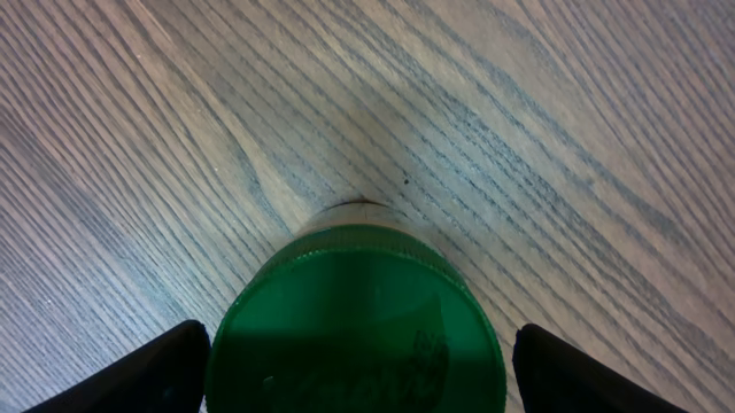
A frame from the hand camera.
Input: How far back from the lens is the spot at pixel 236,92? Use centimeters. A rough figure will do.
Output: The spot at pixel 236,92 sits about 16 cm away.
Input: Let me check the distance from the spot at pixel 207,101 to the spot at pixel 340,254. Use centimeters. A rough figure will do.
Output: It's about 11 cm.
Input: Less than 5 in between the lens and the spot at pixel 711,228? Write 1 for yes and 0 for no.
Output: 0
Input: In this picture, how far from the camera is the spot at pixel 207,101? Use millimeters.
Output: 158 mm.
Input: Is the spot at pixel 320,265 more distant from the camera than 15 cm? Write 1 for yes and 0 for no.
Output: 0
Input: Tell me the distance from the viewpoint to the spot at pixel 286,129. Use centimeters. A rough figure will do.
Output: 16 cm.
